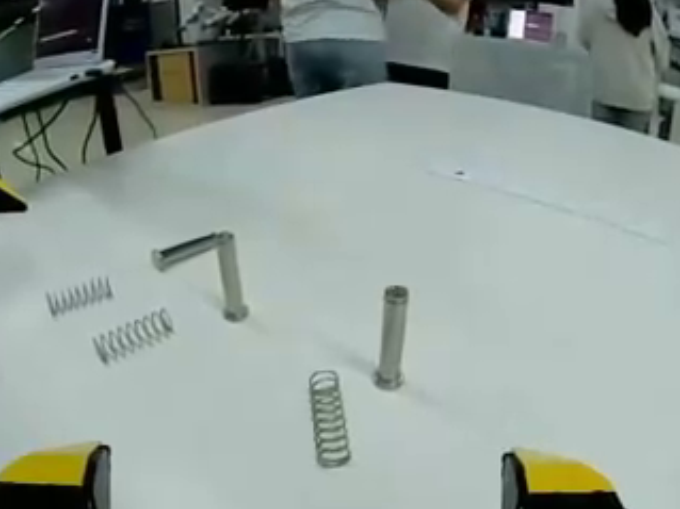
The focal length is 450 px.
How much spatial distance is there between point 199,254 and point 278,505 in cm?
23.9

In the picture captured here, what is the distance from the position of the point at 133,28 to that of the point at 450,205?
5.859 metres

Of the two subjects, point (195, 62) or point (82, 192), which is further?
point (195, 62)

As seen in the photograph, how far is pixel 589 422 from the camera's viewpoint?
0.204m

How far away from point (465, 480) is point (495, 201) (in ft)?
1.114

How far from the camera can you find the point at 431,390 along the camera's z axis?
0.760 ft

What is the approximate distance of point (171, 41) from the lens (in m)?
5.000

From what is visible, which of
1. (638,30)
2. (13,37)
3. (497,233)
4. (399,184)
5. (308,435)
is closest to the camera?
(308,435)

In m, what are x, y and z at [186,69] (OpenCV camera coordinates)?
(-1.627, -2.032, 4.413)

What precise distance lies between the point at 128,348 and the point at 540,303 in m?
0.280

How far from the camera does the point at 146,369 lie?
241 mm

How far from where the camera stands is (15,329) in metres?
0.266

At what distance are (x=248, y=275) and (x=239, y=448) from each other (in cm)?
15.9

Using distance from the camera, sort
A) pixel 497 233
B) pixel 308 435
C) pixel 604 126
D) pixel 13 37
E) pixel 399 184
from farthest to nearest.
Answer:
pixel 13 37
pixel 604 126
pixel 399 184
pixel 497 233
pixel 308 435

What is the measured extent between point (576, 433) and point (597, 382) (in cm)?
4.5

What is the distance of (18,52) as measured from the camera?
13.002 ft

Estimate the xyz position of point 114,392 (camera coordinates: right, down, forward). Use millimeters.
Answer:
(-126, 79, 223)

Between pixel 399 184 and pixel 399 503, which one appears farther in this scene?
pixel 399 184

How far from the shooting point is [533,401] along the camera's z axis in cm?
22.1

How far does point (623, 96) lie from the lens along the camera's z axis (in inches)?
75.63

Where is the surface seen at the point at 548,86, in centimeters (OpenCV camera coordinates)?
(54.4, -42.8, 101.7)

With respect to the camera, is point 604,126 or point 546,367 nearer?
point 546,367

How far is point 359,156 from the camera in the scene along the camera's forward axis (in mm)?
593
